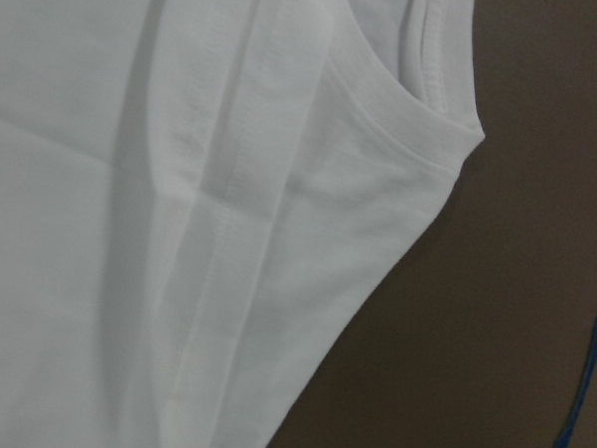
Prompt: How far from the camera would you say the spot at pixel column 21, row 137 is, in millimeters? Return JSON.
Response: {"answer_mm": 164}

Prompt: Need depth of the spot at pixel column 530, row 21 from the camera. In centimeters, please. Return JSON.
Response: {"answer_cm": 22.8}

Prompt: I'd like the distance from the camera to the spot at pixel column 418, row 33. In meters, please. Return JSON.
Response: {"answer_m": 0.205}

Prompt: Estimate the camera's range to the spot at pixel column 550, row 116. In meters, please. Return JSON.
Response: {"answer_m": 0.234}

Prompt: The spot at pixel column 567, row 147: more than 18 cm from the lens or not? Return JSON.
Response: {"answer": true}

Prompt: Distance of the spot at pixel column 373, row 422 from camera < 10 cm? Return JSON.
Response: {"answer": false}

